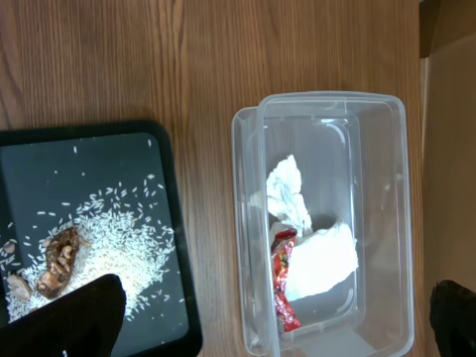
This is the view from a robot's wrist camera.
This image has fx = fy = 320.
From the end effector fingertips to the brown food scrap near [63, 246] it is 313 millimeters.
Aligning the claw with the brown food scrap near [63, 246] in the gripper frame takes 217 millimeters to the left and 128 millimeters down.
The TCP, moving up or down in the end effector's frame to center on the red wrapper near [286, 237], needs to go 155 millimeters down.
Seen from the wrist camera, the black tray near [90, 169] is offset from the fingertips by 203 millimeters to the left.
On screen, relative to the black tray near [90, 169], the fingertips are lower.
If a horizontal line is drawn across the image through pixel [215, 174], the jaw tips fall below it.
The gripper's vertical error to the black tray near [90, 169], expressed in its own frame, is 68 millimeters down.
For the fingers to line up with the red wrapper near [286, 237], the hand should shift 7 millimeters to the right.
